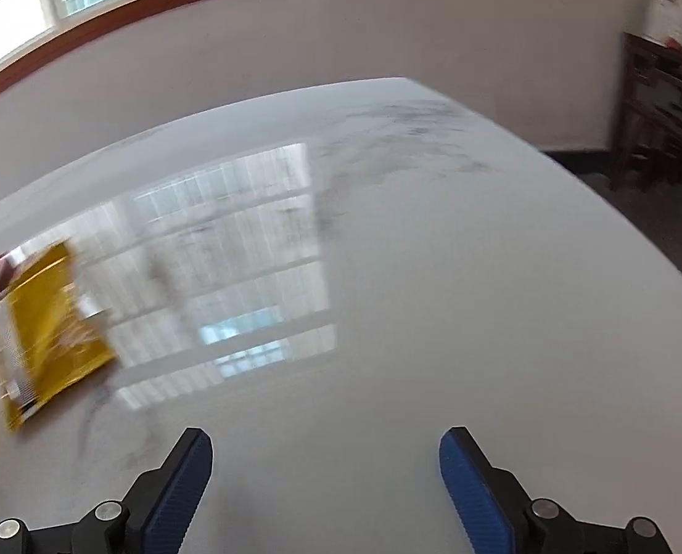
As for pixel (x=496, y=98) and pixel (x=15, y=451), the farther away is pixel (x=496, y=98).
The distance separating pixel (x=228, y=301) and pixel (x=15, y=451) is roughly 0.141 m.
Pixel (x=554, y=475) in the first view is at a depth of 0.104 m.
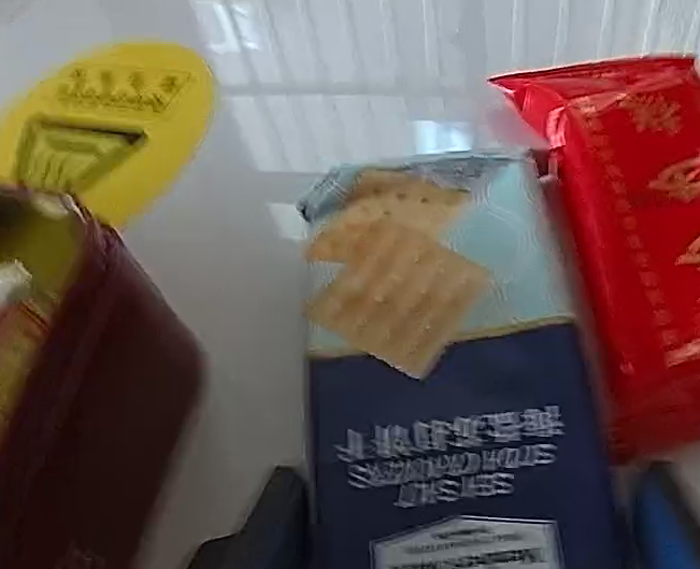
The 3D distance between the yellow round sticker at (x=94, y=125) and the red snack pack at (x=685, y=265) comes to 0.176 m.
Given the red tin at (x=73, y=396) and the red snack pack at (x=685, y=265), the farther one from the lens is the red snack pack.
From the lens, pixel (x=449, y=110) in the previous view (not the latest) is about 0.389 m away.
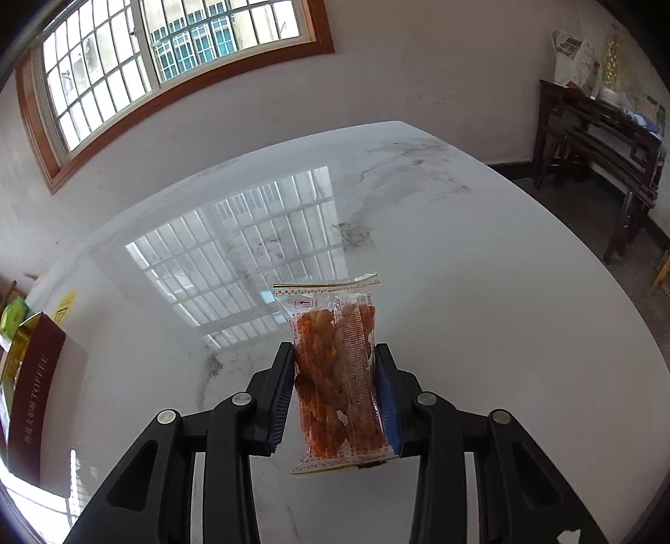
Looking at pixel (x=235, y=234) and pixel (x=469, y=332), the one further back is pixel (x=235, y=234).
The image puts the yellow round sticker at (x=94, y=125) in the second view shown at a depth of 0.199 m.
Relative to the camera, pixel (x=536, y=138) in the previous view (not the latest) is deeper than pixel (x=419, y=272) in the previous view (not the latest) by 0.040 m.
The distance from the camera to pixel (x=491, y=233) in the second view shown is 0.125 m.
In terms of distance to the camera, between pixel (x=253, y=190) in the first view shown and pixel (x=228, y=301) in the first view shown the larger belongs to pixel (x=253, y=190) in the first view shown.
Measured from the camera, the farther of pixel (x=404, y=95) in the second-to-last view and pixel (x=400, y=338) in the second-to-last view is pixel (x=404, y=95) in the second-to-last view.
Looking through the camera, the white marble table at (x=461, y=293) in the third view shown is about 0.155 m away.
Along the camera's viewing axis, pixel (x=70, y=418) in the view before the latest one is 0.094 m out.
